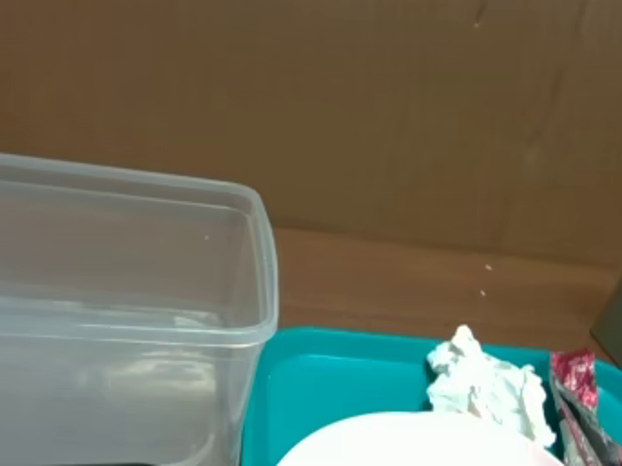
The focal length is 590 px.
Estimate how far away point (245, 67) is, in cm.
53.4
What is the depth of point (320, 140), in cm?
57.7
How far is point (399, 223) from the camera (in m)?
0.635
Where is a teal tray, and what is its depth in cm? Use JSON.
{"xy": [336, 374], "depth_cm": 41.0}
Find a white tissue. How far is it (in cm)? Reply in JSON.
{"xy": [481, 387], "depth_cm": 37.8}
